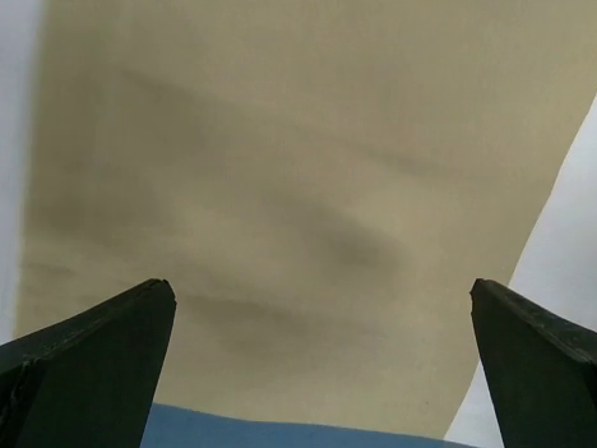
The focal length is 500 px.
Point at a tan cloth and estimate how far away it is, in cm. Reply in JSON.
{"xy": [306, 121], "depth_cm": 15.9}
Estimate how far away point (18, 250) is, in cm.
16.4
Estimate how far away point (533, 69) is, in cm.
16.0
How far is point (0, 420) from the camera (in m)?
0.075
